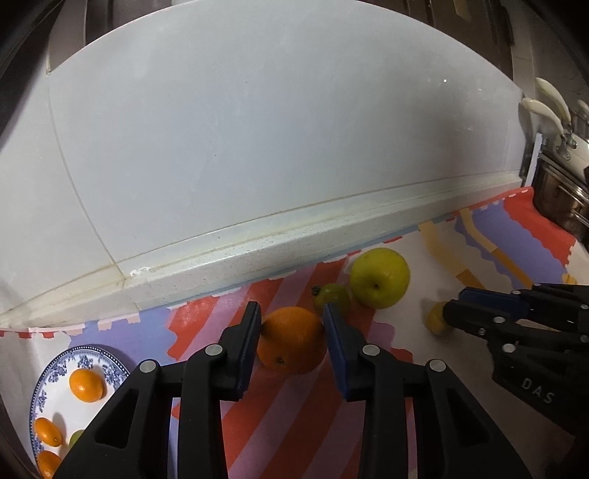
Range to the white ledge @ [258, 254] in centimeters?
18.7
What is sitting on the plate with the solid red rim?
The plate's rim is blue and white; it holds small orange fruits and a green one.
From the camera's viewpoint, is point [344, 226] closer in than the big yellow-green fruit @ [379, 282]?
no
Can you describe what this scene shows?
A black two-fingered gripper reaches over a colorful striped cloth with several fruits on it. A patterned plate of small fruits is at the left, a metal pot is at the right, and a pale wall with a ledge runs behind them. Part of another black robotic device is visible on the right.
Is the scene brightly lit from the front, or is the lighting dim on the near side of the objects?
The lighting is rather dim, and the near side of the objects looks shadowed.
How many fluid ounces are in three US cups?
Three US cups equal 24 US fluid ounces.
